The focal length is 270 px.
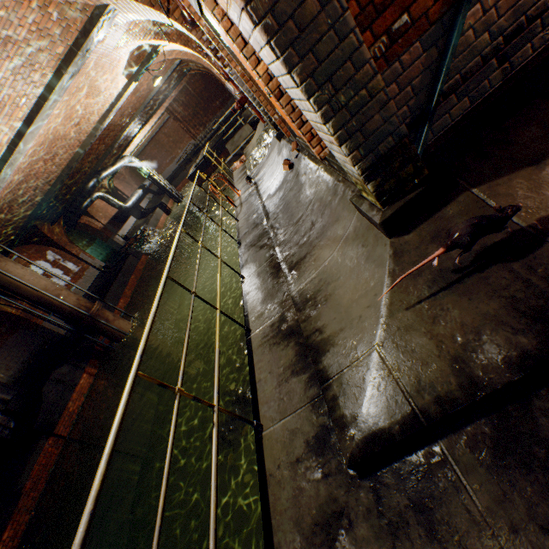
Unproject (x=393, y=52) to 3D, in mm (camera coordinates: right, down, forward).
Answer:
(785, -1466, 1814)

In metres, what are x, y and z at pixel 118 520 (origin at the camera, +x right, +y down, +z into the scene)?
(-5.22, 8.25, 9.21)

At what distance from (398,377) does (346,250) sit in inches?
54.3

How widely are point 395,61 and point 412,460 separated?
2.56 meters

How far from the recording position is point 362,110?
180 centimetres

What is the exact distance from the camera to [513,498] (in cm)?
130

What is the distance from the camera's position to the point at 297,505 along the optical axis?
194 cm

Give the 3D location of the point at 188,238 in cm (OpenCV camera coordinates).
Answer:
(-849, -351, 2705)

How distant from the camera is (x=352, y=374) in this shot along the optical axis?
2.11m

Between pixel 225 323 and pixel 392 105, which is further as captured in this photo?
pixel 225 323

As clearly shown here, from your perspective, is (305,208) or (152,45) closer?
(305,208)

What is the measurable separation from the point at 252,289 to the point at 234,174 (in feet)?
24.5

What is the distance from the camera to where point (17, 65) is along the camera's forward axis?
471cm

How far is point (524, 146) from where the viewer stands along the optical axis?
195cm

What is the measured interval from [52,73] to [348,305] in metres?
7.17

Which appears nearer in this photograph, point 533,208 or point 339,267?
point 533,208

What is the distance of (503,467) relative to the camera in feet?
4.54

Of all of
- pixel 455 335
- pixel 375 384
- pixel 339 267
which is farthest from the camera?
pixel 339 267

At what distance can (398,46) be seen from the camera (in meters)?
1.80

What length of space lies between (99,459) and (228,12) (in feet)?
43.8

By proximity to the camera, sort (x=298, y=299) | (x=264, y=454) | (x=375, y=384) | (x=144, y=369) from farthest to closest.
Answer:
(x=144, y=369) → (x=298, y=299) → (x=264, y=454) → (x=375, y=384)

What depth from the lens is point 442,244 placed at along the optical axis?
2.06m

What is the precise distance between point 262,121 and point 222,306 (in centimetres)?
1043
